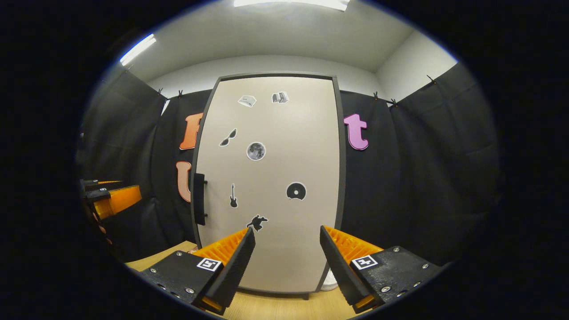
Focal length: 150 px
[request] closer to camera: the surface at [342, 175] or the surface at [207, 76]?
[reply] surface at [342, 175]
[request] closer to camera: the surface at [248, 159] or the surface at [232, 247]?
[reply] surface at [232, 247]
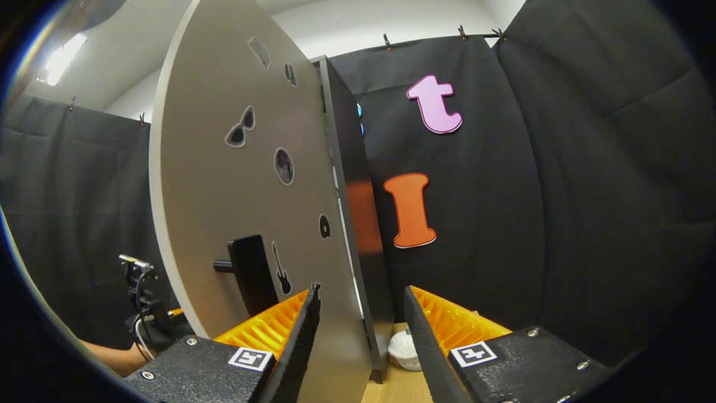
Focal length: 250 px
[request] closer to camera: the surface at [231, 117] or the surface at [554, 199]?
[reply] surface at [231, 117]
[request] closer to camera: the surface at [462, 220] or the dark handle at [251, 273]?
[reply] dark handle at [251, 273]
